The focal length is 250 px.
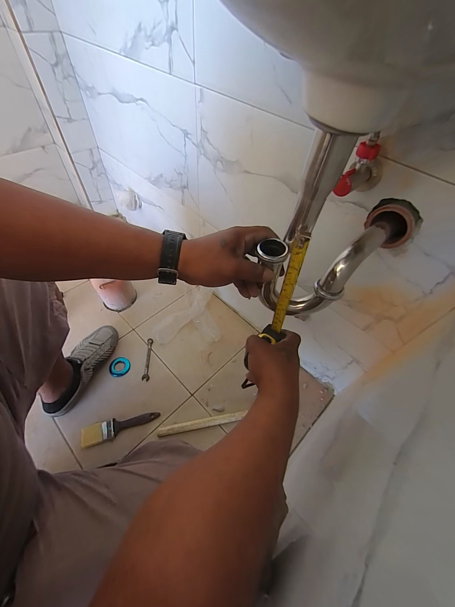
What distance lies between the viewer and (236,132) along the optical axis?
1.606 ft

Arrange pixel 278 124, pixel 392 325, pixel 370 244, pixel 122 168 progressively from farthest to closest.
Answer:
pixel 122 168
pixel 392 325
pixel 278 124
pixel 370 244

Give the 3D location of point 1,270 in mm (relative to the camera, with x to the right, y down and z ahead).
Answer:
(-238, -34, 262)

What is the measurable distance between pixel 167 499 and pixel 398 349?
483 mm

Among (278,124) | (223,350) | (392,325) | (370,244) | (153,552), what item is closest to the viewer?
(153,552)

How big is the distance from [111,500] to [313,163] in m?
0.41

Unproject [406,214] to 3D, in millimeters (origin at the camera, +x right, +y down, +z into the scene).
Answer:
(252, -125, 350)

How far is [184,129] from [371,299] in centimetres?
55.3

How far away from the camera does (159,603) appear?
0.521 ft

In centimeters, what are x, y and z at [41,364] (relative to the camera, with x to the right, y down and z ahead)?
(-31.7, 10.4, 42.4)

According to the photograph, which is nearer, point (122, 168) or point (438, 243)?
point (438, 243)

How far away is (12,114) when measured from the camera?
0.87m

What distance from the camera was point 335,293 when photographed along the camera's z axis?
0.34 m

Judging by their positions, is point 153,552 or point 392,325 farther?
point 392,325

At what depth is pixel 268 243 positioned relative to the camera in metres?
0.33

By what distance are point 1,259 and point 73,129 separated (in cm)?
92.4

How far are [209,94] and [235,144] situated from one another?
0.316 ft

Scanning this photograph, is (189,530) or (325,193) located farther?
(325,193)

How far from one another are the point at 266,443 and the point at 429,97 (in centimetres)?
40.3

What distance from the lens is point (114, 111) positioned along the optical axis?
75.0 cm

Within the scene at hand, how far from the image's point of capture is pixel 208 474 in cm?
21.9

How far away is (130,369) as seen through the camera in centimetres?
75.1

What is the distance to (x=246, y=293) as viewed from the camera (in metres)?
0.36
